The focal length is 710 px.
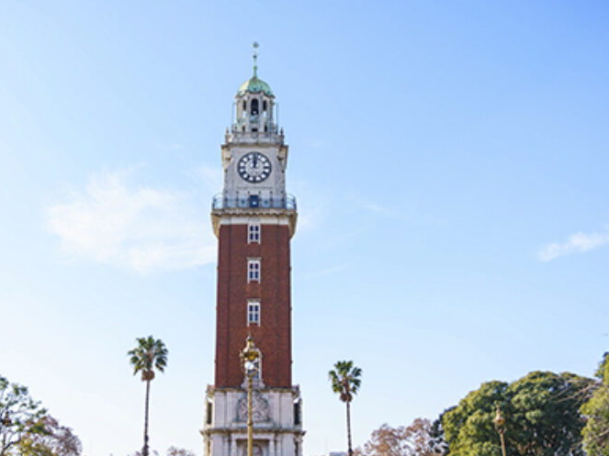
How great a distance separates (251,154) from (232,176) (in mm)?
2479

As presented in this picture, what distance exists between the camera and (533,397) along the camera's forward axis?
54.6m

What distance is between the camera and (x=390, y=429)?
266 ft

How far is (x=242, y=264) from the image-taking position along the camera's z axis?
2250 inches

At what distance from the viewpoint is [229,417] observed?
5170 cm

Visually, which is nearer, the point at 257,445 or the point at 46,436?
the point at 257,445

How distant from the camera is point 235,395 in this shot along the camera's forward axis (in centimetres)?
5223

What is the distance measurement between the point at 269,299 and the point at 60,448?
101 ft

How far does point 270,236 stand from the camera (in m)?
58.1

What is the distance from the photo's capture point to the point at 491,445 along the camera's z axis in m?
52.1

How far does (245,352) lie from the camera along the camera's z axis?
24.6 metres

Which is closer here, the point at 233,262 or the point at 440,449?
the point at 233,262

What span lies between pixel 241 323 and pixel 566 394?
81.2 feet

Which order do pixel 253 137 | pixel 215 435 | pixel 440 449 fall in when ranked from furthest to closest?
pixel 440 449, pixel 253 137, pixel 215 435

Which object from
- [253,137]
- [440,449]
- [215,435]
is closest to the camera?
[215,435]

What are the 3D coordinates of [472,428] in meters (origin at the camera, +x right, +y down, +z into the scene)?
(12.42, 14.92, 54.01)

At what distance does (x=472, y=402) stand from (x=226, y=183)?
27.2 meters

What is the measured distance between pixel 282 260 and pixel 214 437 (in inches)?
585

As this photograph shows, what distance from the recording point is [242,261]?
5717cm

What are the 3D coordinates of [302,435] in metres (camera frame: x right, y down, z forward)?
(-0.22, 15.46, 52.98)

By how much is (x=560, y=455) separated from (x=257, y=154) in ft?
109

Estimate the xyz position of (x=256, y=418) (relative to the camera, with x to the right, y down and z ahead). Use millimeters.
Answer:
(-3571, 14005, 51890)
